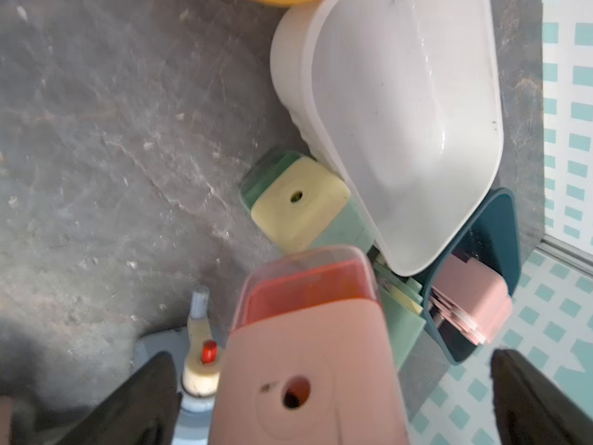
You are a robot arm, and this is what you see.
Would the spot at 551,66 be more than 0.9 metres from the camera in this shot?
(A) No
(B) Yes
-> A
